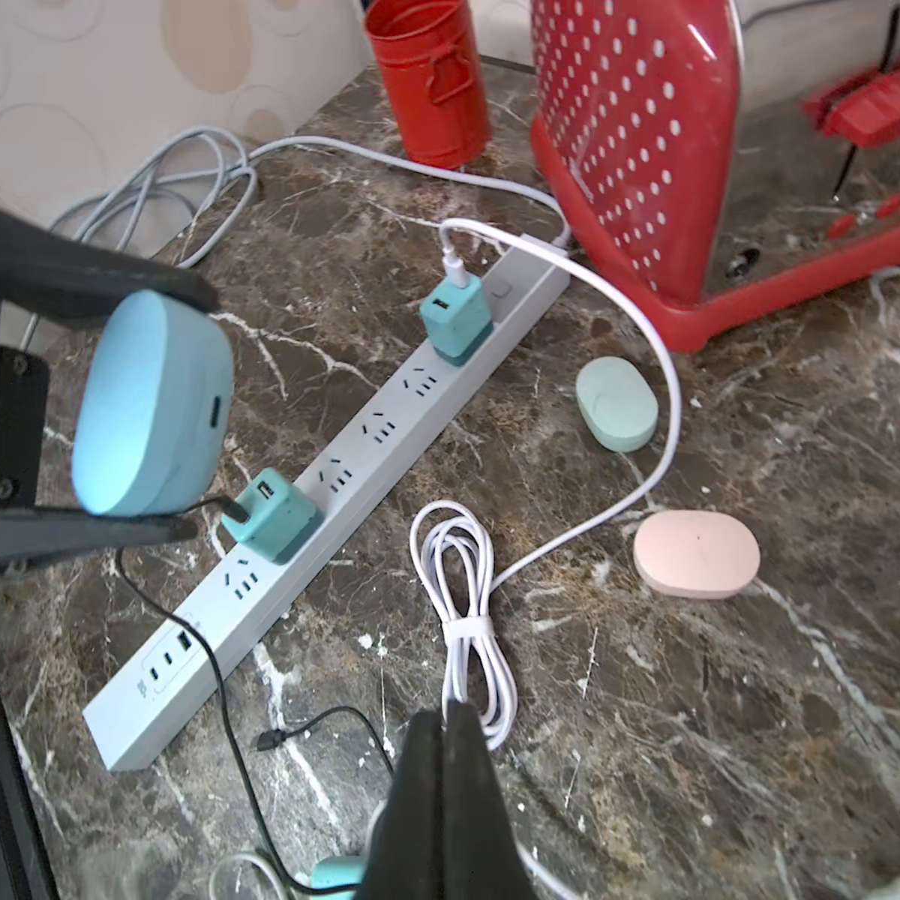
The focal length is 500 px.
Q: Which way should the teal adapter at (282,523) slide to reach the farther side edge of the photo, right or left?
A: right
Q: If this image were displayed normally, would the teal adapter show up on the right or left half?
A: left
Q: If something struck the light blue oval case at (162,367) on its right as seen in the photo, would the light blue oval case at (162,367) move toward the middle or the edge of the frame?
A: the edge
